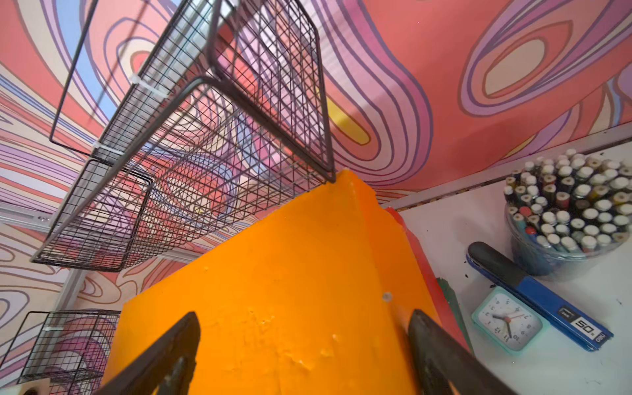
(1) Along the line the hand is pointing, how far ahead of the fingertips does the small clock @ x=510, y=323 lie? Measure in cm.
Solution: 13.4 centimetres in the pointing direction.
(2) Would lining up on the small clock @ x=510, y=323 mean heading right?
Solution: Yes
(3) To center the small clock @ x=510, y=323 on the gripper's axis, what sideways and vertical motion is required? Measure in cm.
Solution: Go 27.1 centimetres right and 18.3 centimetres down.
